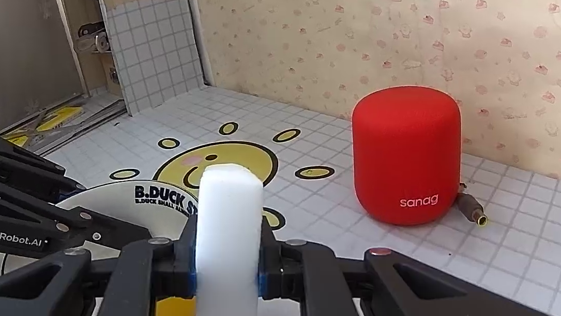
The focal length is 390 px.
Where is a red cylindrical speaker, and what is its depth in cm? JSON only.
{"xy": [405, 129], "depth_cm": 21.6}
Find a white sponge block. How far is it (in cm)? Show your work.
Location: (230, 195)
Opposite edges: (195, 245), (259, 248)
Size in pixels = √((259 − 195)² + (248 − 245)²) = 64 px
Real size ≈ 1.6 cm
Distance = focal length × real size ÷ size in pixels = 390 × 1.6 ÷ 64 = 9.8 cm
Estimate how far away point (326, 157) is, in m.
0.354
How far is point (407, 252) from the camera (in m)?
0.222
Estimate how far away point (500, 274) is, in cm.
17.9
